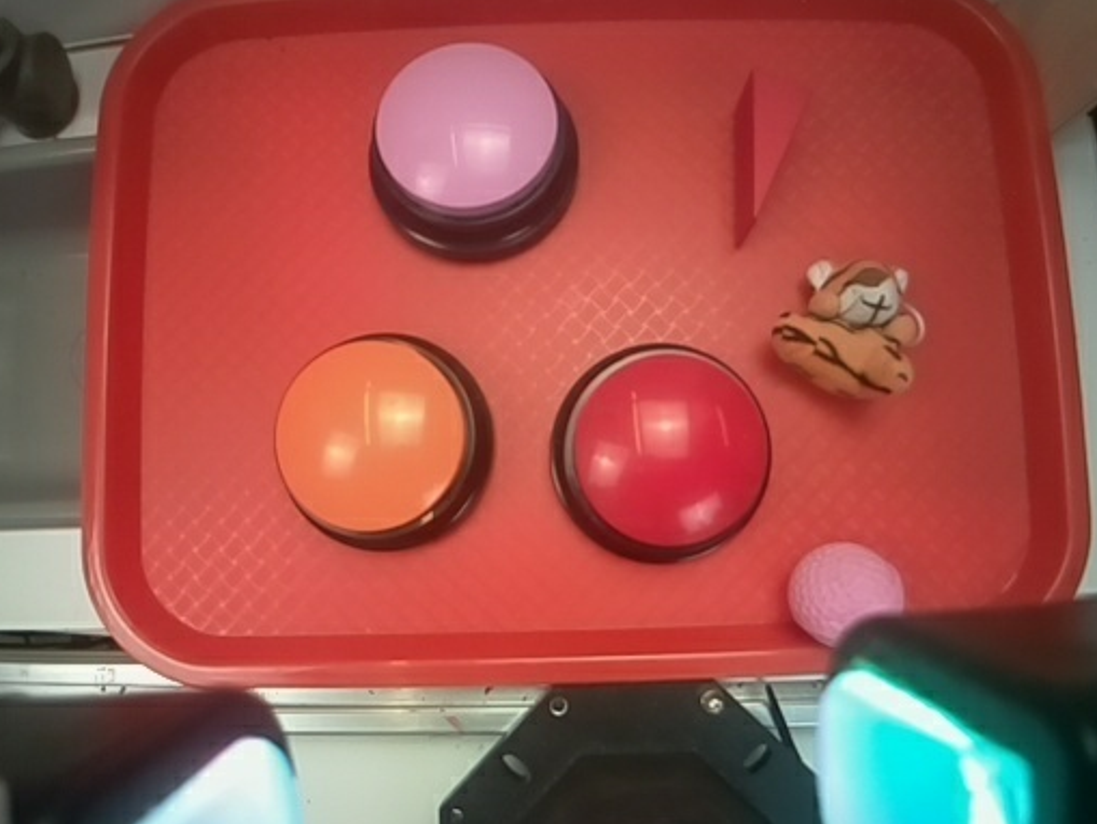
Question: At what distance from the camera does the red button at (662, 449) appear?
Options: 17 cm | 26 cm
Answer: 26 cm

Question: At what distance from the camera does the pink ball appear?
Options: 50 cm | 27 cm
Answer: 27 cm

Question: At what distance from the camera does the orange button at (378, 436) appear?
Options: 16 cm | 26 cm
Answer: 26 cm

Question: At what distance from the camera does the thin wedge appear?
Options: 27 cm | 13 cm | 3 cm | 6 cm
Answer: 27 cm

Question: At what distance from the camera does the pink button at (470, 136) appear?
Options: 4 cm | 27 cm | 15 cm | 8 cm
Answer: 27 cm

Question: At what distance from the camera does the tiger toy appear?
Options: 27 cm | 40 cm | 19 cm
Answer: 27 cm

